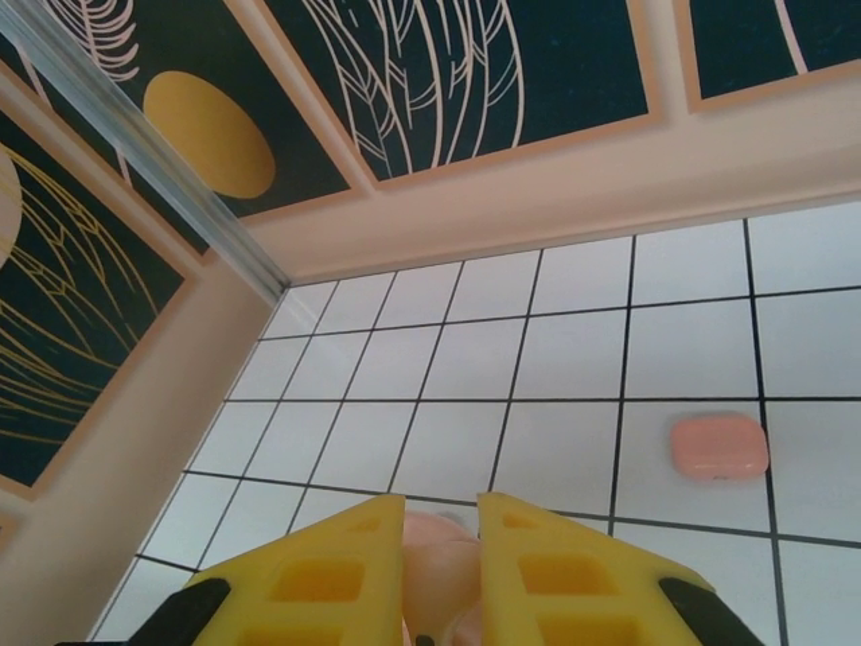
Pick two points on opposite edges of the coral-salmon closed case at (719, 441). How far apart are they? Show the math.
Physical span ≈ 4.9 cm
Edges: (719, 412), (719, 481)
Span in the image = 481 - 412 = 69 px
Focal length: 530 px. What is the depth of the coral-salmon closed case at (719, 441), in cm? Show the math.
Depth = focal length × physical span / span in the image = 530 × 4.9 / 69 = 37.6 cm
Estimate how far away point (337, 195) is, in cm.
67.9
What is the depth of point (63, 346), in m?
0.60
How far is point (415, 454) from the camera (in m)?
0.50
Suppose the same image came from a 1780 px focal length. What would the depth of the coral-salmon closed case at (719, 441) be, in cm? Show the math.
Depth = focal length × physical span / span in the image = 1780 × 4.9 / 69 = 126.4 cm
